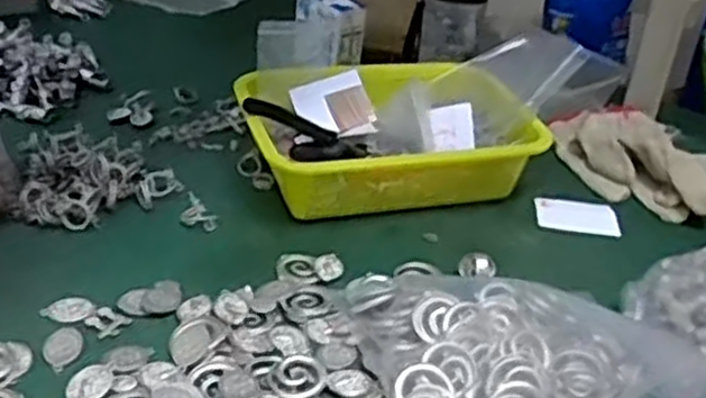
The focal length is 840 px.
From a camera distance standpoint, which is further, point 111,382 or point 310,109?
point 310,109

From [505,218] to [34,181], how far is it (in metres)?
0.418

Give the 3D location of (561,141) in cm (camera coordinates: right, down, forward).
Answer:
(22.4, -6.2, 89.7)

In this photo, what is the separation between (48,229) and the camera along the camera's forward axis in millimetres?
699

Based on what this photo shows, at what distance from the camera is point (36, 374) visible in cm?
55.1

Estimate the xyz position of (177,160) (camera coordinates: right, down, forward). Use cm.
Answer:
(-16.9, -3.7, 80.9)

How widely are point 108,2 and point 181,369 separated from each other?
69.9cm

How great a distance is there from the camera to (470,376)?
1.741 ft

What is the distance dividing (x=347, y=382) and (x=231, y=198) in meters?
0.256

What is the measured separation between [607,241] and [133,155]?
0.440 meters

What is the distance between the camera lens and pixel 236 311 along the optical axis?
2.029 feet

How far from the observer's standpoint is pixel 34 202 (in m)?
0.699

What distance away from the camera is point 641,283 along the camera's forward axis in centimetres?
64.0

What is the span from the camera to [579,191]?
2.737 feet

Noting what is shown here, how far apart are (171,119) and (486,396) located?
0.489 meters

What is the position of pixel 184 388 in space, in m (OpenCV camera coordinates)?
(-0.109, 0.123, 0.544)

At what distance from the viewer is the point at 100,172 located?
72.8cm

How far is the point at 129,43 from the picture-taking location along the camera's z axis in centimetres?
106.0

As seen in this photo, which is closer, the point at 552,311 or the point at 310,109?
the point at 552,311

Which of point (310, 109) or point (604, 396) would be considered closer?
point (604, 396)

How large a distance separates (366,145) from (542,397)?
0.327 metres
